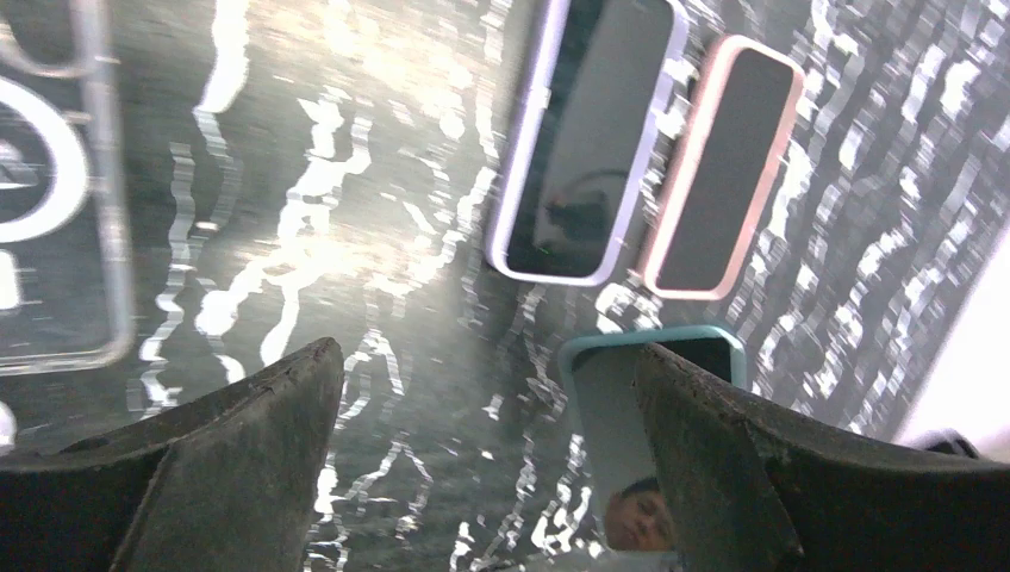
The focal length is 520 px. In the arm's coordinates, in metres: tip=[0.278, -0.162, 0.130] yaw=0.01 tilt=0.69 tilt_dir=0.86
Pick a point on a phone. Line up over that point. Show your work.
Phone: pixel (594, 98)
Spot straight below the gripper: (375, 250)
Offset right in the image ≈ 0.111 m
Offset up in the image ≈ 0.067 m
Image right, in the arm's axes = (cos(yaw), sin(yaw)) = (cos(0.01), sin(0.01)) = (1.000, 0.010)
Image up, in the arm's axes = (-sin(yaw), cos(yaw)) = (-0.010, 1.000)
Move = offset right × image right + offset up × image up = 0.111 × (1.000, 0.010) + 0.067 × (-0.010, 1.000) = (0.110, 0.068) m
Goal = tip + move = (0.278, -0.162) + (0.110, 0.068) = (0.388, -0.094) m
Length of the move = √(0.110² + 0.068²) = 0.129 m
Already lined up (within 0.02 m)? 0.129 ≥ 0.02, so no
